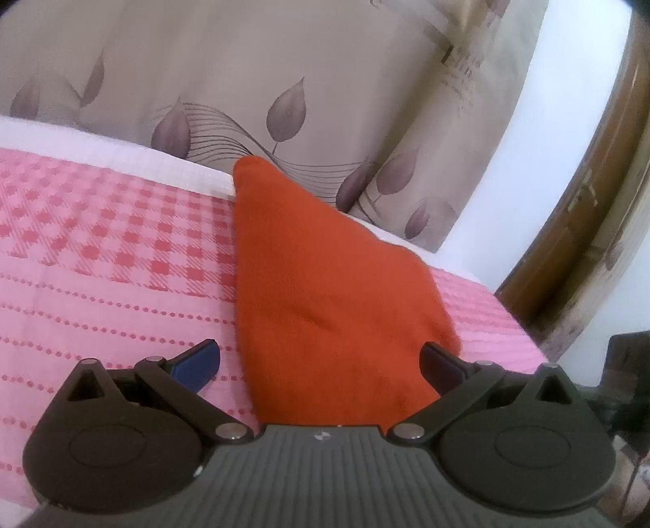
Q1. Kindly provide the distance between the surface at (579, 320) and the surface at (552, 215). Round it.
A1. 57 centimetres

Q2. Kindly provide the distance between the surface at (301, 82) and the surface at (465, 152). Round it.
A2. 31 centimetres

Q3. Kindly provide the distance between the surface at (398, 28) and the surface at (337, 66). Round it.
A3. 11 centimetres

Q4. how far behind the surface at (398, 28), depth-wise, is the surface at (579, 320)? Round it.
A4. 61 centimetres

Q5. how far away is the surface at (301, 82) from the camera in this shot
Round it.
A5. 34 centimetres

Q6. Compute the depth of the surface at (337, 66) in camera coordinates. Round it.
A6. 34 centimetres

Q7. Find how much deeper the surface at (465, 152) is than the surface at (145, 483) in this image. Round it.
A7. 43 centimetres

